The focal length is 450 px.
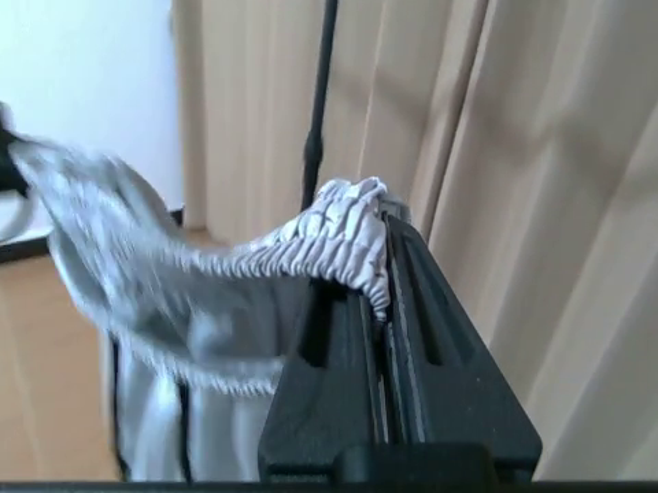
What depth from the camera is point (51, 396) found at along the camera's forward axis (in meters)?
1.190

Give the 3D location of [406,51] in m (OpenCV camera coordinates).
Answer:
(0.132, -0.333, 0.757)

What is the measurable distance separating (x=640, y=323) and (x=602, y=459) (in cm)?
26.1

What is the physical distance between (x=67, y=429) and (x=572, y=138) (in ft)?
4.187

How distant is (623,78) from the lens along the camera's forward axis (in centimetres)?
56.5

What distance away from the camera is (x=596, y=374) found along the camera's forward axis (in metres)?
0.748

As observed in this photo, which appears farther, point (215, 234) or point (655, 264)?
point (215, 234)

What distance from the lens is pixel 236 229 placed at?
4.883ft

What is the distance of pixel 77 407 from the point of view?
1.167m

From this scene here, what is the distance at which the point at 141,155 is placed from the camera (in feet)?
5.989

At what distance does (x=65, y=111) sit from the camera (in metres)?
1.616

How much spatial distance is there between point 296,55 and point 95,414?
1037 millimetres

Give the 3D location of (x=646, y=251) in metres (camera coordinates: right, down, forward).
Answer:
(0.468, 0.007, 0.643)

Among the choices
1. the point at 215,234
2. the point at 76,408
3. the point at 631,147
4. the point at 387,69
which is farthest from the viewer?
the point at 215,234

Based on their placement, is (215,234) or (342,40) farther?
(215,234)

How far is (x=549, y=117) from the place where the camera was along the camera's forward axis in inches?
27.03

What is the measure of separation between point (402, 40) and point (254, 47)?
0.465 m

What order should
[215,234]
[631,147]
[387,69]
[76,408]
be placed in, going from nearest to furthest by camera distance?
[631,147]
[387,69]
[76,408]
[215,234]

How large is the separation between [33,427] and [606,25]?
143.8cm

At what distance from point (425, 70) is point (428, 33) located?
5.8 centimetres

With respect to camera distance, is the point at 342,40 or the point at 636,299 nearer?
the point at 636,299

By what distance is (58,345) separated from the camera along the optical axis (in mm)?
1335

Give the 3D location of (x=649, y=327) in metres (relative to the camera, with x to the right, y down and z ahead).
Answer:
(0.485, 0.124, 0.659)
